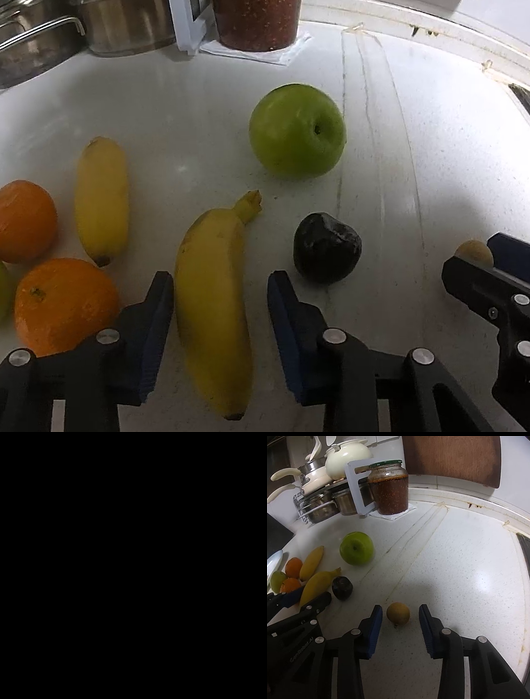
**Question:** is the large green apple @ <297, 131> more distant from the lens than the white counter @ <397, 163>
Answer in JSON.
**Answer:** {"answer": false}

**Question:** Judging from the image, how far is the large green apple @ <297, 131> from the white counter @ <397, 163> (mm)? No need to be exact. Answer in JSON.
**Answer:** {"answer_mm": 85}

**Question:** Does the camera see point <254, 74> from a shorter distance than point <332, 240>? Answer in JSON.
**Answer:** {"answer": false}

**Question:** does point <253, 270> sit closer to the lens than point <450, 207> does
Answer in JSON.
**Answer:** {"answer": true}

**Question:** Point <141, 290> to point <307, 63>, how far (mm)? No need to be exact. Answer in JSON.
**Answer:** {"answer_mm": 245}

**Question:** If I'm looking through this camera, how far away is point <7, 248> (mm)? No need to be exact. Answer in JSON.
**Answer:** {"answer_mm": 110}

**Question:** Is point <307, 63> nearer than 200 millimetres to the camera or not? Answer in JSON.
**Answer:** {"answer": false}

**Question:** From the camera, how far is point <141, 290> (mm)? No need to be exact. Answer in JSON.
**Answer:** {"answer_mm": 128}

